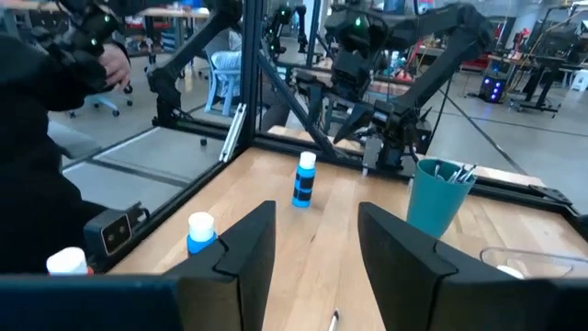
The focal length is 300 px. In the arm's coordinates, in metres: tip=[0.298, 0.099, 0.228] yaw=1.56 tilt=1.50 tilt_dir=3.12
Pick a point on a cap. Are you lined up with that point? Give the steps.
Cap: pixel (66, 262)
Going straight down, the gripper lands: below the image
Error right in the image ≈ -0.195 m
Error up in the image ≈ 0.107 m
Image right, in the arm's axes = (cos(yaw), sin(yaw)) = (cos(1.56), sin(1.56)) = (0.011, 1.000)
Image up, in the arm's axes = (-sin(yaw), cos(yaw)) = (-1.000, 0.011)
Move = error right × image right + error up × image up = -0.195 × (0.011, 1.000) + 0.107 × (-1.000, 0.011) = (-0.109, -0.194) m
Target = tip + move = (0.298, 0.099) + (-0.109, -0.194) = (0.189, -0.095) m
Distance to move = √((-0.109)² + (-0.194)²) = 0.223 m
Lined up (within 0.02 m)? 0.223 ≥ 0.02, so no
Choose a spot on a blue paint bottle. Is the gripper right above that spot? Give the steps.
Blue paint bottle: pixel (307, 170)
Going straight down, the gripper lands: below the image
Error right in the image ≈ 0.030 m
Error up in the image ≈ 0.376 m
Image right, in the arm's axes = (cos(yaw), sin(yaw)) = (cos(1.56), sin(1.56)) = (0.011, 1.000)
Image up, in the arm's axes = (-sin(yaw), cos(yaw)) = (-1.000, 0.011)
Move = error right × image right + error up × image up = 0.030 × (0.011, 1.000) + 0.376 × (-1.000, 0.011) = (-0.376, 0.034) m
Target = tip + move = (0.298, 0.099) + (-0.376, 0.034) = (-0.078, 0.133) m
Distance to move = √((-0.376)² + 0.034²) = 0.378 m
Lined up (within 0.02 m)? 0.378 ≥ 0.02, so no
